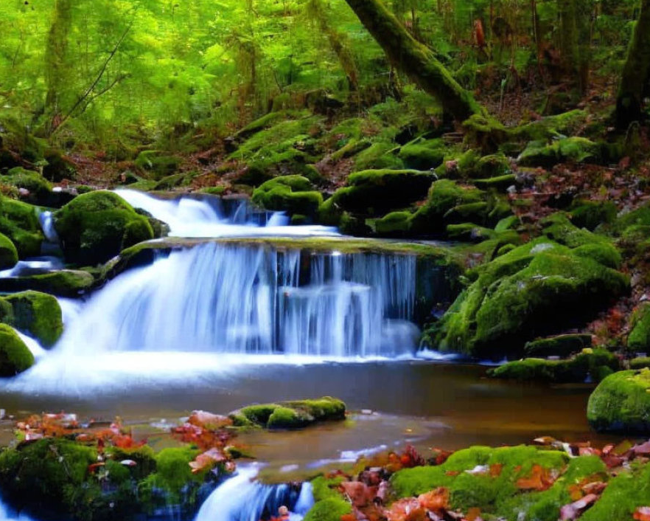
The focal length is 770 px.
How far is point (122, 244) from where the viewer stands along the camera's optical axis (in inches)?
481

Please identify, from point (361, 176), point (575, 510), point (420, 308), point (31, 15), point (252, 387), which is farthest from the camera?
point (31, 15)

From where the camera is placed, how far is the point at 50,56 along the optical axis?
1692cm

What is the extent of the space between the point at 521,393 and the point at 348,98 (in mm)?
14300

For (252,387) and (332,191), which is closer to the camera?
(252,387)

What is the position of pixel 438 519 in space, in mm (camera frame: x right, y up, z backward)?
(574, -1304, -3907)

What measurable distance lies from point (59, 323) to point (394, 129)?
9.96m

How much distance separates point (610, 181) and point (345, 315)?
4632 mm

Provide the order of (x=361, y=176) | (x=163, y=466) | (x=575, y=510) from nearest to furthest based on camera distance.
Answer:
(x=575, y=510), (x=163, y=466), (x=361, y=176)

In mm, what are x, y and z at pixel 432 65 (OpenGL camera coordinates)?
(1975, 3568, -14175)

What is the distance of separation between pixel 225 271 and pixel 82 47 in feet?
31.5

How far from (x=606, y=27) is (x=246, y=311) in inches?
477

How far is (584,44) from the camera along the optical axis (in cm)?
1616

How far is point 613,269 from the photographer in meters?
9.13

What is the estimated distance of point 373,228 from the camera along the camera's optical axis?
12982 millimetres

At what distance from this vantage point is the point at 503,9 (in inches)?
697

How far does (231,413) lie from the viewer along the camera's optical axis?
19.9 feet

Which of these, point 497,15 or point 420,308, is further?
point 497,15

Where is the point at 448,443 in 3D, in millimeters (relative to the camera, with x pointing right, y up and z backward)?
(856, -1271, -5374)

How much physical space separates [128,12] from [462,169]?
872 centimetres

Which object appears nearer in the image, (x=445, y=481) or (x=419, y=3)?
(x=445, y=481)

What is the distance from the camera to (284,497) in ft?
14.8

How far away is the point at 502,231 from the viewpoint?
35.9ft
